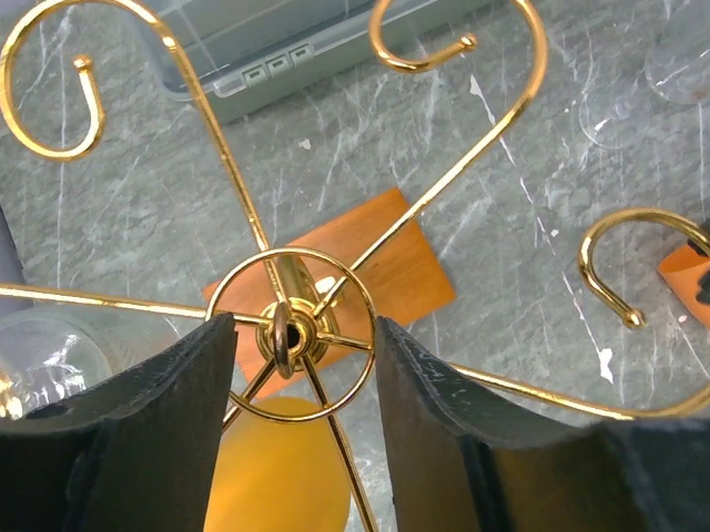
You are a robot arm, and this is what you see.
measured depth of the gold rack at column 305, row 318 (cm): 15
